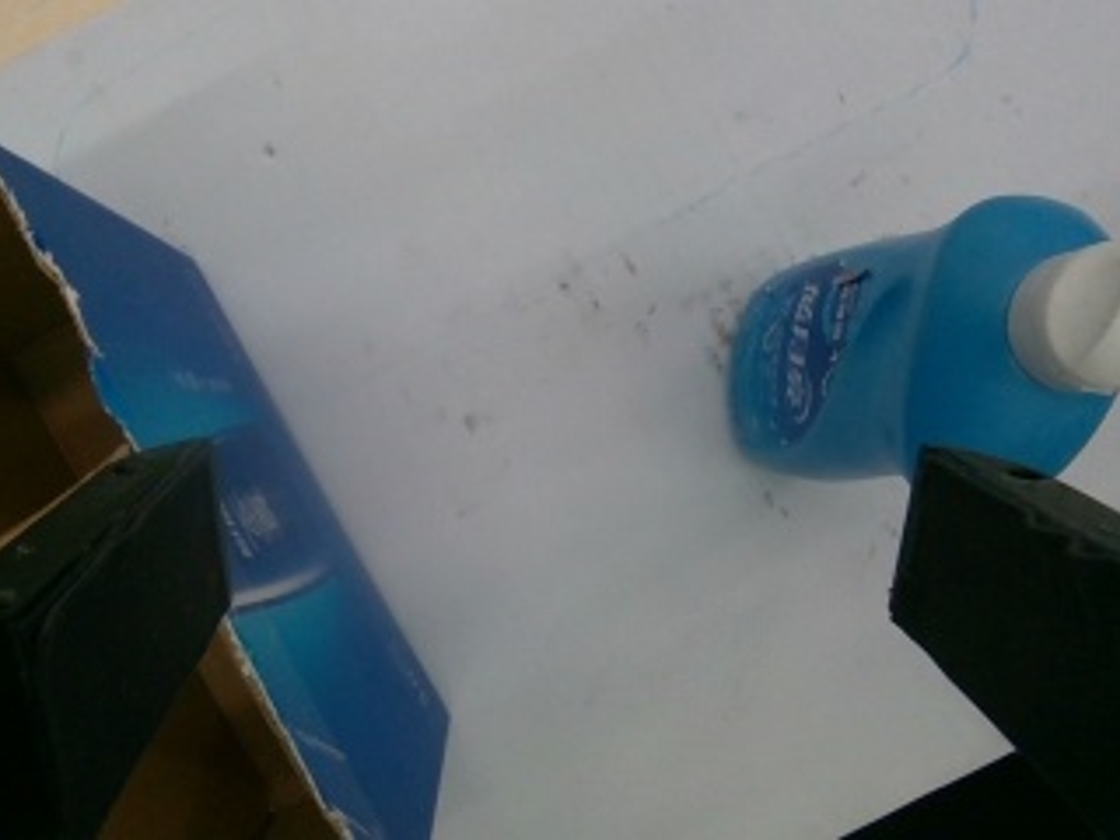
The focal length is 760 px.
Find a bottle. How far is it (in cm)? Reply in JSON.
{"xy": [960, 337], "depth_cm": 18.7}
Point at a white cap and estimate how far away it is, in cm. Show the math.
Pixel: (1104, 306)
Endpoints: (1101, 247), (1119, 389)
Span in the image = sqrt((1119 - 1101)**2 + (389 - 247)**2) = 143 px
Physical span ~ 3.1 cm
Distance = focal length * physical span / span in the image = 760 * 3.1 / 143 = 16.5 cm
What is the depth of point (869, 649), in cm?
35.5
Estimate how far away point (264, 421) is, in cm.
31.7
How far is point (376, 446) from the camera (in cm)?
35.2
